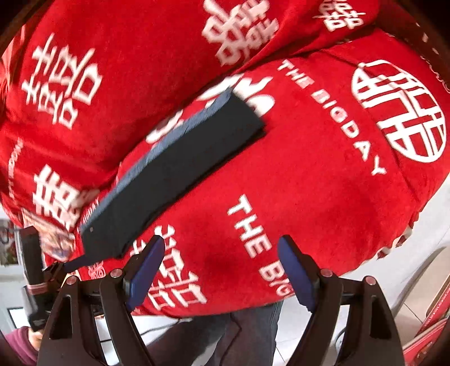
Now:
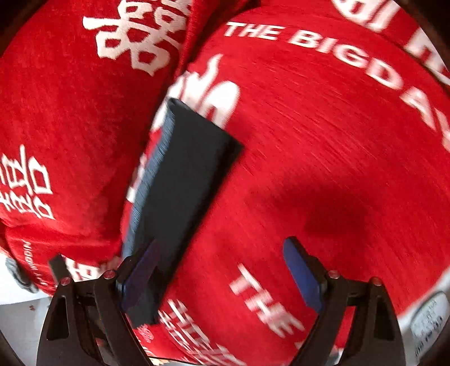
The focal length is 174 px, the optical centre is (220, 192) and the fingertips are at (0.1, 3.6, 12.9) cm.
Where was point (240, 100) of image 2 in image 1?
[273, 109]
